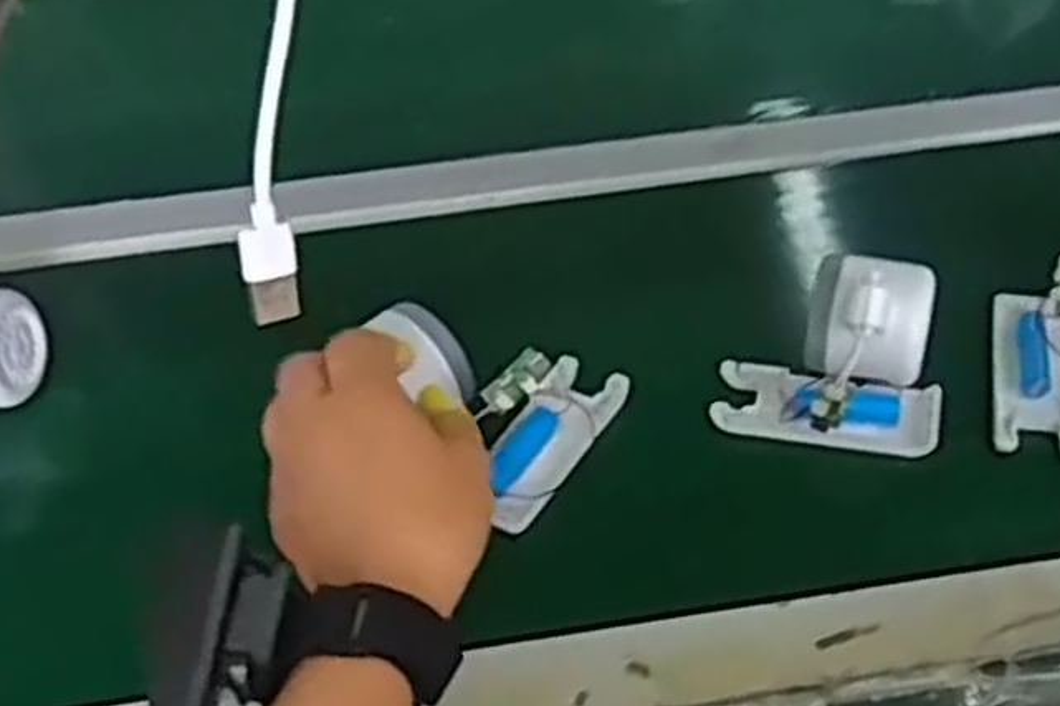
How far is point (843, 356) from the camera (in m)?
0.529
